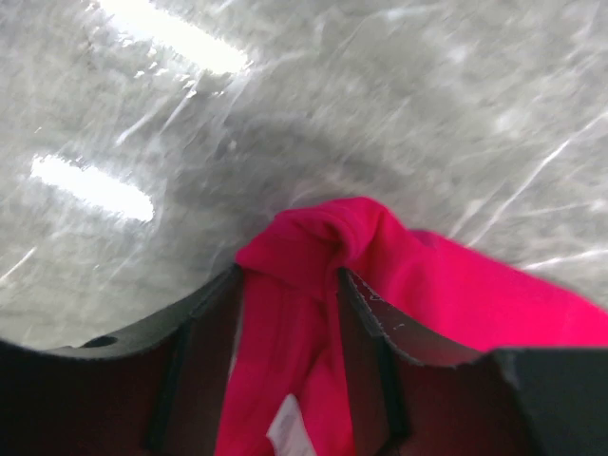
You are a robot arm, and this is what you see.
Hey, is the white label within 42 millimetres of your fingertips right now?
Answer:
No.
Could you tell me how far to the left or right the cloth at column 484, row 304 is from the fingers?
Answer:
94 millimetres to the right.
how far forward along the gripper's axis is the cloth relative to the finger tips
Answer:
6 millimetres.
